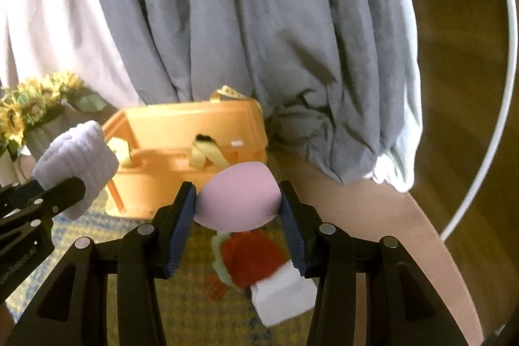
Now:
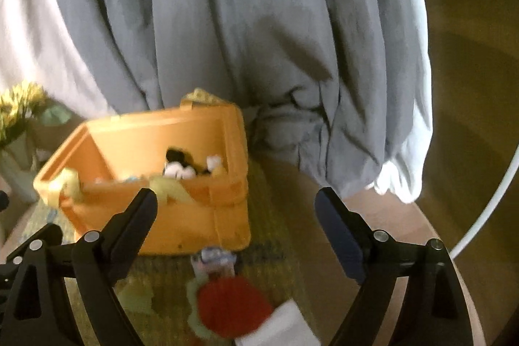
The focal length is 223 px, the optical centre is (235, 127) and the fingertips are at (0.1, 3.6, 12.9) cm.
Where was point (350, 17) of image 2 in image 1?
[349, 30]
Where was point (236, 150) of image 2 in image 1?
[256, 137]
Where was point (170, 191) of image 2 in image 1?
[209, 155]
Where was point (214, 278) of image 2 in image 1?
[235, 234]
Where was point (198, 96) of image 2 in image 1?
[226, 91]
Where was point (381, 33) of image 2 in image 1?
[373, 43]
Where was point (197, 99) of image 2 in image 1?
[225, 93]
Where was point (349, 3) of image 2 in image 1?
[349, 18]
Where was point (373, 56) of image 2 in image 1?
[368, 61]
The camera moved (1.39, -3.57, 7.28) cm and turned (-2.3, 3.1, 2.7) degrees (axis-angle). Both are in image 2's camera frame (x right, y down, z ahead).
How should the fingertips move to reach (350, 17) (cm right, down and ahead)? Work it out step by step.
In image 1: (349, 30)
Lens distortion: too large to triangulate
Depth ≈ 24.1 cm
Right of the camera ≈ 15.1 cm
Down from the camera ≈ -14.4 cm
From the fingertips = (right, down, depth) − fingertips = (15.1, -14.4, 24.1) − (0.1, 3.6, 12.9) = (15.0, -18.0, 11.2) cm
Between the fingers? no
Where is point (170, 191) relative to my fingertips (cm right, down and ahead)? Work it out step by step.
In image 1: (209, 155)
Lens distortion: too large to triangulate
Depth ≈ 19.9 cm
Right of the camera ≈ -6.2 cm
Down from the camera ≈ 6.1 cm
From the fingertips = (right, down, depth) − fingertips = (-6.2, 6.1, 19.9) − (0.1, 3.6, 12.9) = (-6.3, 2.5, 7.0) cm
Between the fingers? no
